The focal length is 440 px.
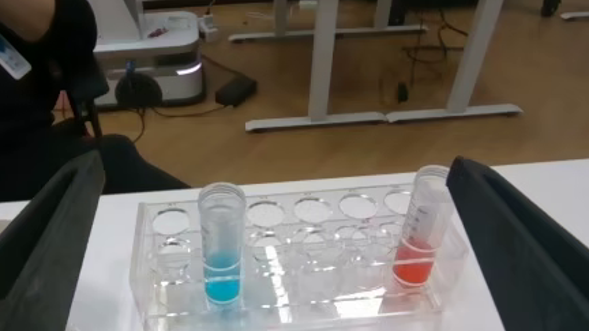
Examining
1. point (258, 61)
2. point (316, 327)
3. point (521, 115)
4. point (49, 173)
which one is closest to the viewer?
point (316, 327)

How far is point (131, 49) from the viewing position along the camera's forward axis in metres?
1.789

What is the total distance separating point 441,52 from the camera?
2.534 m

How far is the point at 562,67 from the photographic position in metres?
2.429

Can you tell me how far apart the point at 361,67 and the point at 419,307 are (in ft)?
6.875

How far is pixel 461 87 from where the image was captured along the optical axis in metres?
1.897

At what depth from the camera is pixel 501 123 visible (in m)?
1.970

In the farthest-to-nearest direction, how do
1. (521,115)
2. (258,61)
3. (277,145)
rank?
(258,61) → (521,115) → (277,145)

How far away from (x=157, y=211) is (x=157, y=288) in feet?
0.220

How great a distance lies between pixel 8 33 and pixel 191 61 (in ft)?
4.048

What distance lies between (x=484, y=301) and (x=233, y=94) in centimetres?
172.7

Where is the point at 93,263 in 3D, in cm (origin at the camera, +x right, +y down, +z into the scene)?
(-18.0, 8.8, 37.2)

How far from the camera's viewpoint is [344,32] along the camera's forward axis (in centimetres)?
270.1

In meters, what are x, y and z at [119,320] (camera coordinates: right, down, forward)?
(-0.139, 0.124, 0.330)

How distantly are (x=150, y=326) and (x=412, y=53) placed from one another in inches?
95.23

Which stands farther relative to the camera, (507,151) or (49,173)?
(507,151)

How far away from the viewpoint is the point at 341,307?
0.358m

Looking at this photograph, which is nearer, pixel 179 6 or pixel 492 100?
pixel 492 100

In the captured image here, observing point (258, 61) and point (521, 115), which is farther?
point (258, 61)

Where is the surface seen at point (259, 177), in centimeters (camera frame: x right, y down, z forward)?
(-13.0, 4.5, 160.3)

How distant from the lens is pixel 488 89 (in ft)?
7.266

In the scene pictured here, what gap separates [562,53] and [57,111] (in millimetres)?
2605

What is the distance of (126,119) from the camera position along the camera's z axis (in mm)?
1876
